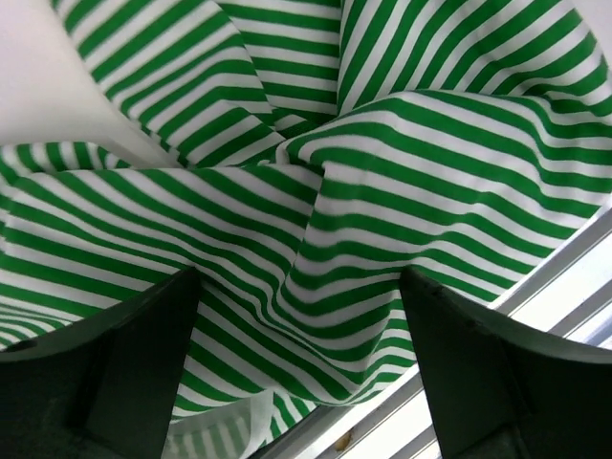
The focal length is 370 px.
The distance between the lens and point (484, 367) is 0.084 m.
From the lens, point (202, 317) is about 0.146 m away.
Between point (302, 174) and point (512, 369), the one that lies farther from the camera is point (302, 174).
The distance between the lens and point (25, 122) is 0.169 m.
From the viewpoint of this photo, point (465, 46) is 0.131 m away.
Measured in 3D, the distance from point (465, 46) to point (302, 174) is 0.075 m.
